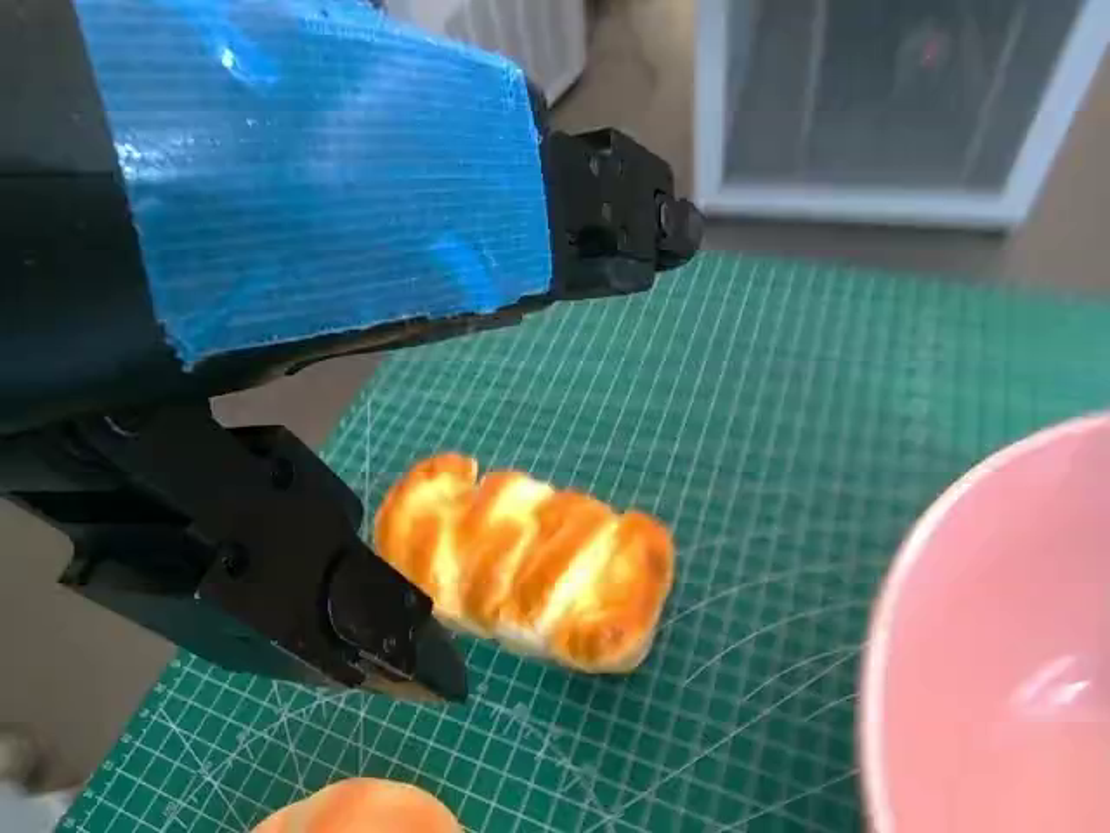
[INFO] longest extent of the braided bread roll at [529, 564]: 4.3 inches
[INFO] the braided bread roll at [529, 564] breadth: 2.2 inches
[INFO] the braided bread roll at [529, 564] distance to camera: 8.8 inches
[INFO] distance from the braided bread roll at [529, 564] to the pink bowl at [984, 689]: 5.4 inches
